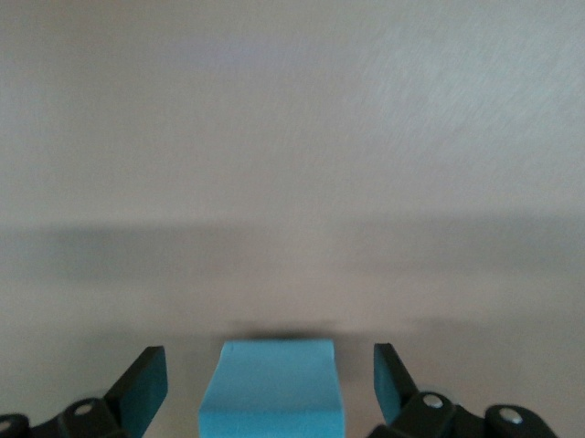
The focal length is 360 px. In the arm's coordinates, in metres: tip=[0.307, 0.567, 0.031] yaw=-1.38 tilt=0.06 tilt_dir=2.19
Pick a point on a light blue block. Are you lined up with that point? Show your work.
Light blue block: at (271, 388)
Spot straight below the gripper: (278, 317)
Offset right in the image ~ 0.002 m
Offset up in the image ~ -0.012 m
Image right, in the arm's axes = (cos(yaw), sin(yaw)) = (cos(-1.38), sin(-1.38)) = (0.190, -0.982)
Image up, in the arm's axes = (-sin(yaw), cos(yaw)) = (0.982, 0.190)
Move = offset right * image right + offset up * image up = 0.002 * (0.190, -0.982) + (-0.012) * (0.982, 0.190) = (-0.011, -0.004) m
New position = tip + move = (0.307, 0.567) + (-0.011, -0.004) = (0.296, 0.563) m
Length of the move = sqrt((-0.011)**2 + (-0.004)**2) = 0.012 m
Lined up (within 0.02 m)? 0.012 < 0.02, so yes
